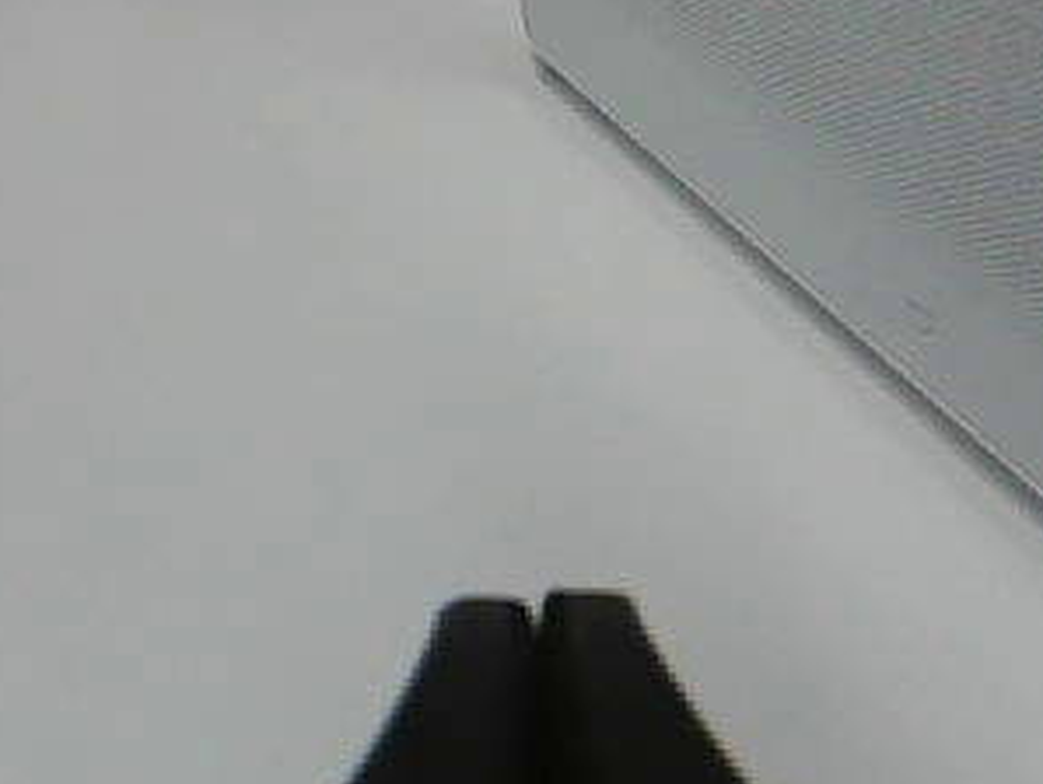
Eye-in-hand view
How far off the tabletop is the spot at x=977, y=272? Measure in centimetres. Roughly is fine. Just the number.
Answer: 7
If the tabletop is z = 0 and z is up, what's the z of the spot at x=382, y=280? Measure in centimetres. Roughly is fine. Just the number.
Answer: 0
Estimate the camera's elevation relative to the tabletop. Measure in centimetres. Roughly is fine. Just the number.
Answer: 37
